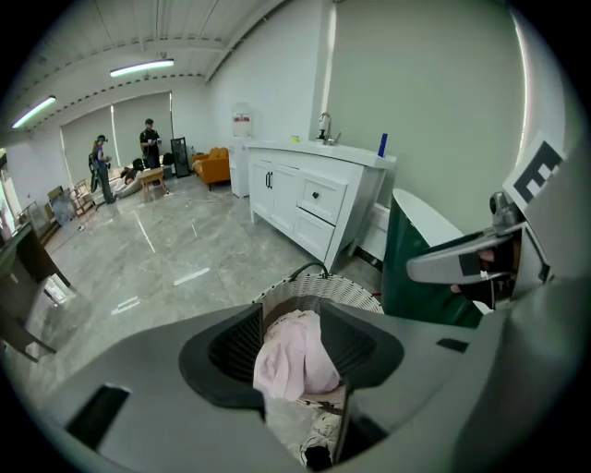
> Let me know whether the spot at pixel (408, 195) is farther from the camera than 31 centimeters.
Yes
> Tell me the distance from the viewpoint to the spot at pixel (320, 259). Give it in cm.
Somewhere near 87.2 centimeters.
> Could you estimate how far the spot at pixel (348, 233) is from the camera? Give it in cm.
Around 78.0 centimeters.
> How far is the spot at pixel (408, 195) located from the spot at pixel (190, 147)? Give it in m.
That's roughly 4.933 meters.
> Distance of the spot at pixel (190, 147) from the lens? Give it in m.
Approximately 3.078 meters.
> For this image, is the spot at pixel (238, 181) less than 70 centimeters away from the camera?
No
